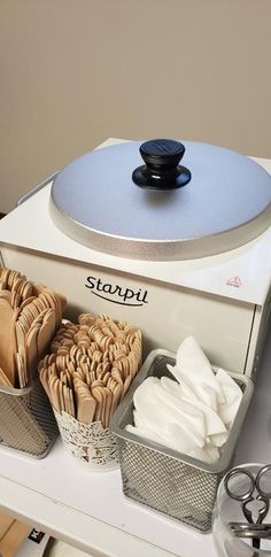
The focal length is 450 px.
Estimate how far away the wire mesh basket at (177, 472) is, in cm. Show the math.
Edges: (232, 374), (186, 524)
True size: about 15.8 cm
Apparent size = sqrt((232 - 186)^2 + (524 - 374)^2) = 157 px
Distance from the camera = focal length * true size / apparent size = 450 * 15.8 / 157 = 45.3 cm
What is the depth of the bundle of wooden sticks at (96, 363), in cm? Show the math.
Edges: (110, 318), (60, 413)
True size: about 11.1 cm
Apparent size = sqrt((110 - 60)^2 + (413 - 318)^2) = 107 px
Distance from the camera = focal length * true size / apparent size = 450 * 11.1 / 107 = 46.7 cm
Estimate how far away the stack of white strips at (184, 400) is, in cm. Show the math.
Edges: (191, 336), (147, 439)
True size: about 11.4 cm
Apparent size = sqrt((191 - 147)^2 + (439 - 336)^2) = 112 px
Distance from the camera = focal length * true size / apparent size = 450 * 11.4 / 112 = 45.8 cm
